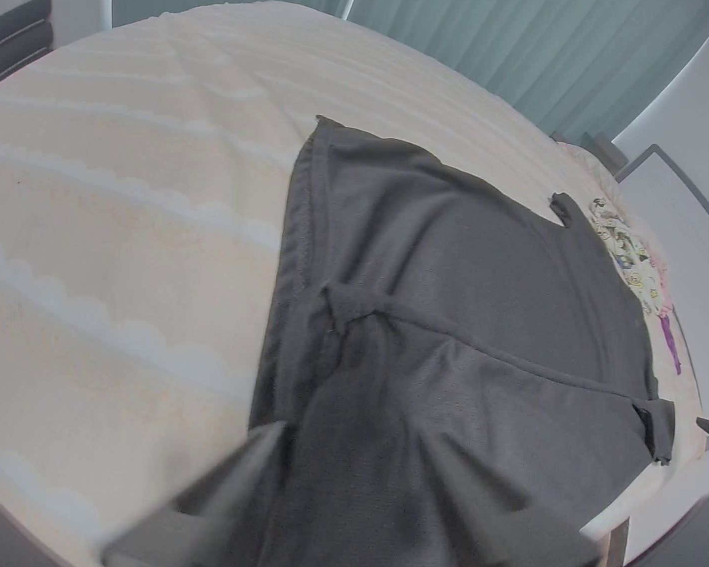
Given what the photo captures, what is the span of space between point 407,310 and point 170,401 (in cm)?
11.8

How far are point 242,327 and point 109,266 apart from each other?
0.244ft

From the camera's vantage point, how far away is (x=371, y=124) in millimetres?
258

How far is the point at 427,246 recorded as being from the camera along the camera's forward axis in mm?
173

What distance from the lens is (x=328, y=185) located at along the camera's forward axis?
159 mm

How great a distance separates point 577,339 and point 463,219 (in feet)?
0.536

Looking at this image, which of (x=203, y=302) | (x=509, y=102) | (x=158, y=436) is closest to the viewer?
(x=158, y=436)

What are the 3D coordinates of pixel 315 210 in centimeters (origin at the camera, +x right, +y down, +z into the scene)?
(-2.2, -4.2, 14.8)

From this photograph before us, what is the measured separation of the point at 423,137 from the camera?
28.9 centimetres

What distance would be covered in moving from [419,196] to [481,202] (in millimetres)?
91

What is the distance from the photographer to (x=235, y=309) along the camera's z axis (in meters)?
0.111

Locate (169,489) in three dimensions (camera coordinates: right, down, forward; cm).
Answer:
(-6.8, 7.5, 6.6)

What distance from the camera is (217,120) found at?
0.575 ft

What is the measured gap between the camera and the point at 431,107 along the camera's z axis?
38.2 cm

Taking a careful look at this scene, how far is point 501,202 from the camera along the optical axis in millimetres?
262

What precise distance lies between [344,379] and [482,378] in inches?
3.18

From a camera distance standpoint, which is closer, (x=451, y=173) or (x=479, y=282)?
(x=479, y=282)

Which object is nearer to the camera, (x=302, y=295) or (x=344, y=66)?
(x=302, y=295)

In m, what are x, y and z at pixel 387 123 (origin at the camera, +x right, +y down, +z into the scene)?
(0.039, -0.186, 0.275)

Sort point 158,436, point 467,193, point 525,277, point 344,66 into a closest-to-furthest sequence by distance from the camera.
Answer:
point 158,436 → point 525,277 → point 467,193 → point 344,66

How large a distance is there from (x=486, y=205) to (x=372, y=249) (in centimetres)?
17.0

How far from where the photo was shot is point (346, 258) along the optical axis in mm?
138

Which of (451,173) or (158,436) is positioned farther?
(451,173)
